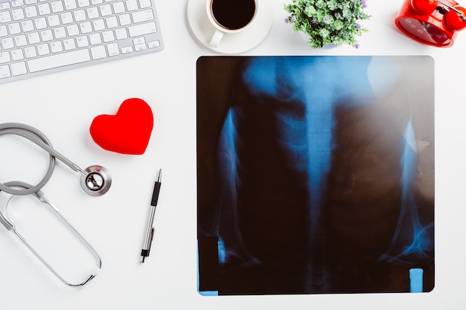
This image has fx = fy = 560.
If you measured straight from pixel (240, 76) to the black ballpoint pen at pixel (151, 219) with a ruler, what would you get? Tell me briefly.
Around 9.9 inches, point to point.
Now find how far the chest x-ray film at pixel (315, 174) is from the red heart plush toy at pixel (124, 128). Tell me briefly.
It comes to 11.5 inches.
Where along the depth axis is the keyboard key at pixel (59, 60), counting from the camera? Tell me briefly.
Somewhere near 32.8 inches.
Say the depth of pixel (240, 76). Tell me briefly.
33.1 inches from the camera.
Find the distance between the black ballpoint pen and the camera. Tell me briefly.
Around 32.9 inches.
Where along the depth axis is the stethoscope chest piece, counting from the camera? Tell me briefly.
I'd say 32.7 inches.
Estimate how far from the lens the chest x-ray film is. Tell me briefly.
Estimated at 33.4 inches.
